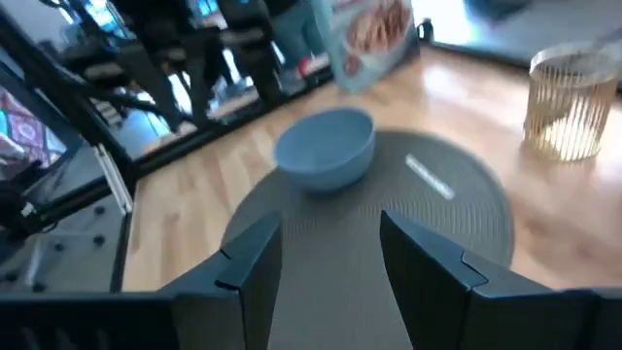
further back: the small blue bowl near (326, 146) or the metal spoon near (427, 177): The small blue bowl.
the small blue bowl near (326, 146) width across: 14.2 cm.
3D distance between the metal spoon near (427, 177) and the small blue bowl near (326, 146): 16.6 cm.
